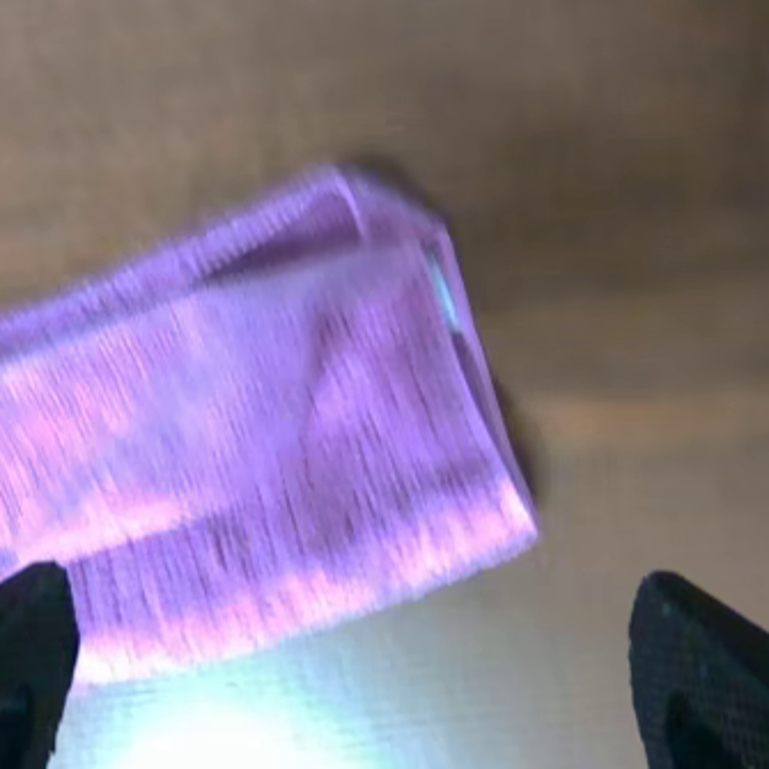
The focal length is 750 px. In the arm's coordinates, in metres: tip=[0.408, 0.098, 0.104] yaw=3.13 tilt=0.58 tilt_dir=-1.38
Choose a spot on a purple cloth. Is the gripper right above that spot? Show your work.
Purple cloth: at (207, 432)
Spot straight below the gripper: (394, 546)
Gap right in the image ≈ -0.047 m
Gap up in the image ≈ 0.027 m
Image right, in the arm's axes = (cos(yaw), sin(yaw)) = (cos(3.13), sin(3.13)) = (-1.000, 0.012)
Image up, in the arm's axes = (-sin(yaw), cos(yaw)) = (-0.012, -1.000)
Move = gap right × image right + gap up × image up = -0.047 × (-1.000, 0.012) + 0.027 × (-0.012, -1.000) = (0.047, -0.028) m
Target = tip + move = (0.408, 0.098) + (0.047, -0.028) = (0.455, 0.070) m
Length of the move = √(0.047² + (-0.028)²) = 0.055 m
Lined up (within 0.02 m)? 0.055 ≥ 0.02, so no
